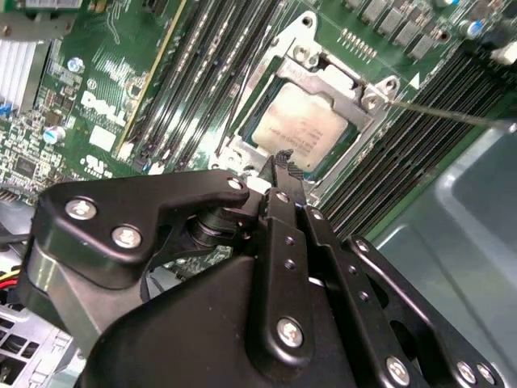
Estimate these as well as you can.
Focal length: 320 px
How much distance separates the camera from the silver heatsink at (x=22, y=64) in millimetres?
162
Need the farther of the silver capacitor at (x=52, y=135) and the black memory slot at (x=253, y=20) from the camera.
silver capacitor
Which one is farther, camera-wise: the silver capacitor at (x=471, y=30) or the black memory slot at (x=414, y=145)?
black memory slot
